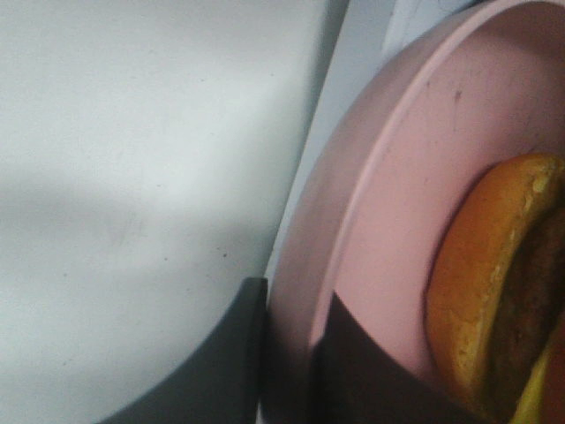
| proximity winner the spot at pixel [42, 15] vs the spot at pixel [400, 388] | The spot at pixel [400, 388]. |
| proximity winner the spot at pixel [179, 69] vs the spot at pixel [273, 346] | The spot at pixel [273, 346]. |
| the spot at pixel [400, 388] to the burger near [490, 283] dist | 9.6 centimeters. |
